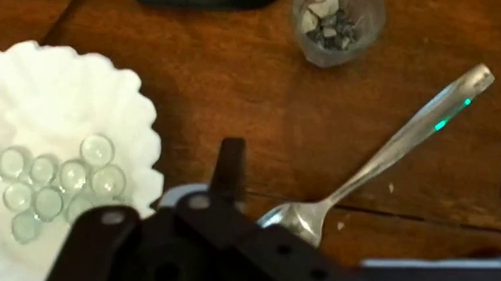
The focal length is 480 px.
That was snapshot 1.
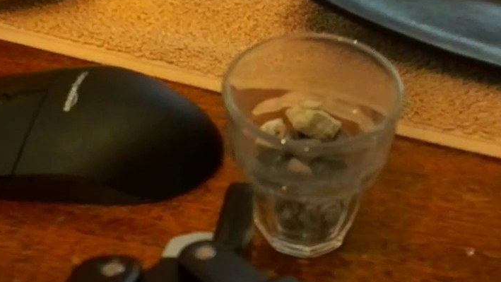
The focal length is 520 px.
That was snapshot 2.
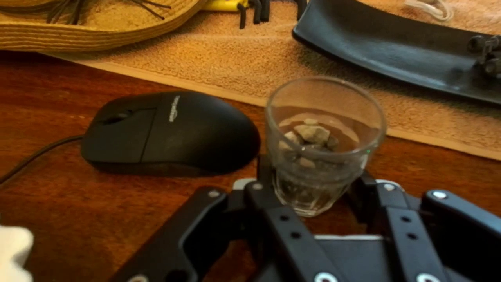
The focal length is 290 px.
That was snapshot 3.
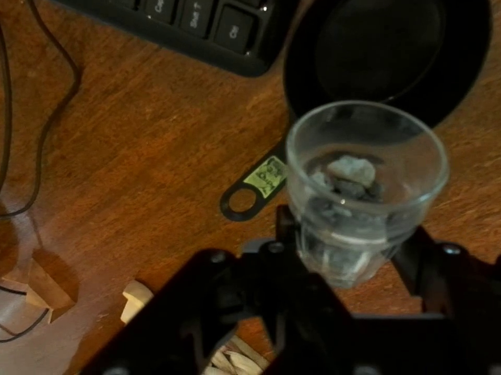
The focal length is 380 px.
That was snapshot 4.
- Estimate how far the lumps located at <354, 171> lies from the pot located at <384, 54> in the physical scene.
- About 8.5 cm.
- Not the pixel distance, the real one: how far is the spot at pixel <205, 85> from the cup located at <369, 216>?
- Close to 14.7 cm.
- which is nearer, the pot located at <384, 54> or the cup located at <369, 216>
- The cup is in front.
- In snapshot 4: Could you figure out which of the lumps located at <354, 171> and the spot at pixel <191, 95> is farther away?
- The spot at pixel <191, 95> is more distant.
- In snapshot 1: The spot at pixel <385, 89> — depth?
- Maybe 31.2 cm.
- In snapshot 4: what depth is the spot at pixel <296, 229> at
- 14.6 cm or so.
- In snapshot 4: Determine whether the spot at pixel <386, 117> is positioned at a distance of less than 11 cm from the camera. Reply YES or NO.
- NO
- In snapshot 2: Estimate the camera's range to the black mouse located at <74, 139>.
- Maybe 18.3 cm.
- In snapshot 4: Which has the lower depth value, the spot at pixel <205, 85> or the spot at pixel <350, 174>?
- the spot at pixel <350, 174>
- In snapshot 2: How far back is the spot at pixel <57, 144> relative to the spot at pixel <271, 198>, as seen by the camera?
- Estimated 2.8 cm.
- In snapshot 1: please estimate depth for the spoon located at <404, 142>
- 30.1 cm or so.
